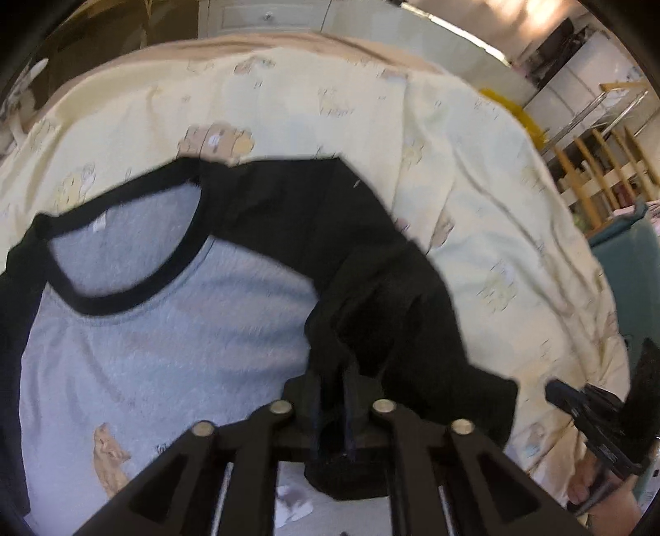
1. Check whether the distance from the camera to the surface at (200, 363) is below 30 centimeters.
yes
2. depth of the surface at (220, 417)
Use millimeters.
Its depth is about 128 millimeters.
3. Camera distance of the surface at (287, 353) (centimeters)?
That's 14.9 centimeters.
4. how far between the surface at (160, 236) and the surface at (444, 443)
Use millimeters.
About 193 millimeters.
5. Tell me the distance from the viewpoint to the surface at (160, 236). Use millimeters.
About 146 millimeters from the camera.
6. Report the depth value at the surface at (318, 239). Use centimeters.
About 17.4 centimeters from the camera.
